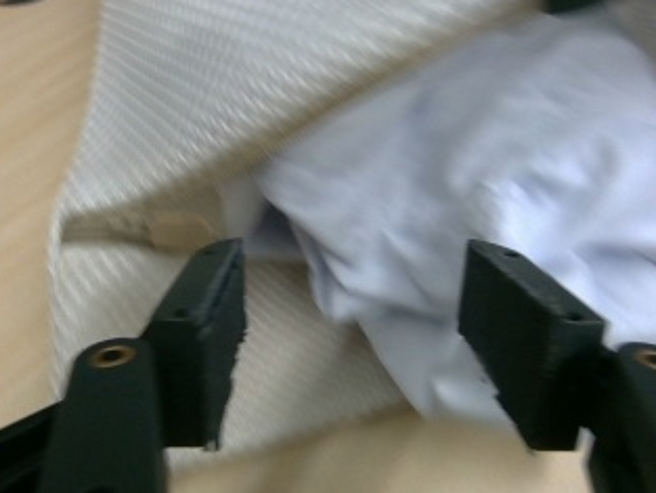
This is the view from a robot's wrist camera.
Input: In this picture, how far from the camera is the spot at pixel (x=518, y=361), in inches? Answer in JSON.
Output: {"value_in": 3}
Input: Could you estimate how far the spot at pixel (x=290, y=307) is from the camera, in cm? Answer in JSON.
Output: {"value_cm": 16}
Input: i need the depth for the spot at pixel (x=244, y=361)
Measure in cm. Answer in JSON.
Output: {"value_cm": 16}
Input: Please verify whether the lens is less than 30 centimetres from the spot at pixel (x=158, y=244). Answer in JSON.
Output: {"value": true}
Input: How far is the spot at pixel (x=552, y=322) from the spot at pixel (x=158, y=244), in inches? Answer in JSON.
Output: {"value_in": 4}
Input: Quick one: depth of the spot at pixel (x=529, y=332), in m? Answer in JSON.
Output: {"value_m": 0.07}
